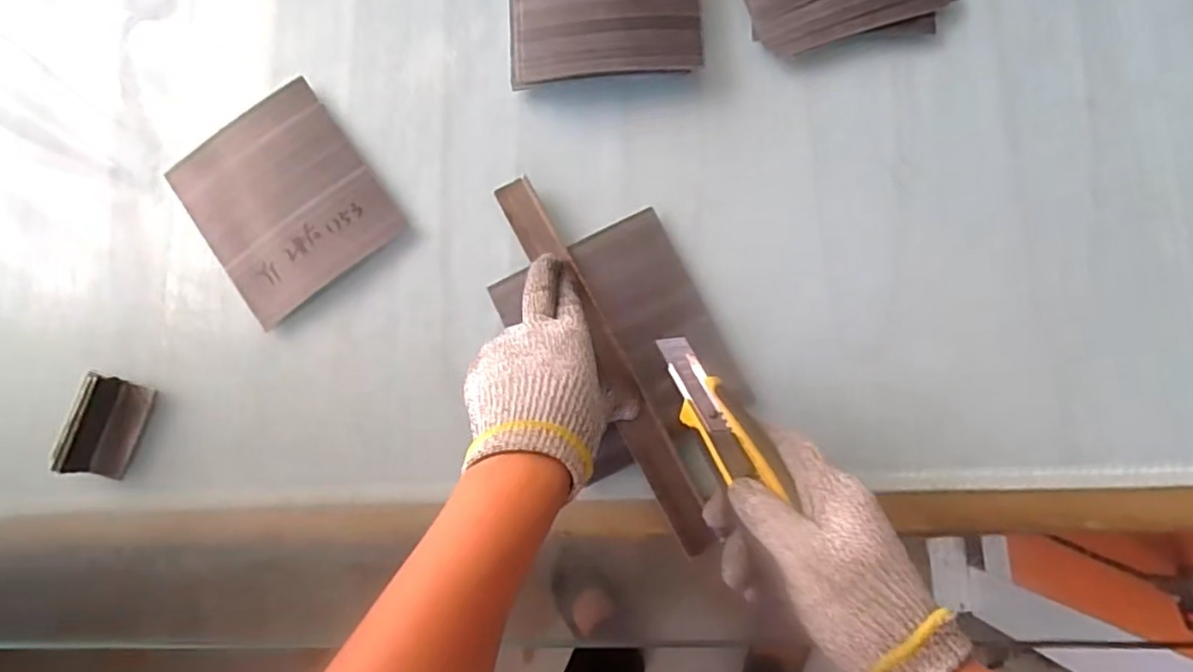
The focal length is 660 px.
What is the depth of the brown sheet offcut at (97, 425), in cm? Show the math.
Edges: (118, 377), (76, 473)
True size ≈ 7.6 cm
Apparent size = √((118 − 76)² + (473 − 377)²) = 105 px
Distance from the camera = focal length × true size ÷ apparent size = 660 × 7.6 ÷ 105 = 47.8 cm
